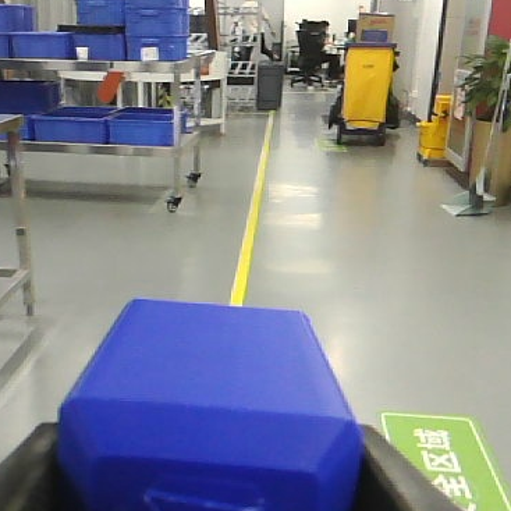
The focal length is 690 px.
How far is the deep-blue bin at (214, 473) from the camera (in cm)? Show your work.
Real size ≈ 4.3 cm
Endpoints: (61, 471), (356, 476)
Apparent size = √((356 − 61)² + (476 − 471)²) = 295 px
Distance from the camera = focal length × real size / apparent size = 690 × 4.3 / 295 = 10.1 cm
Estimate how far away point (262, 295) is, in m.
2.988
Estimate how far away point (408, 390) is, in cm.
223.7
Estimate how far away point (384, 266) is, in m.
3.381
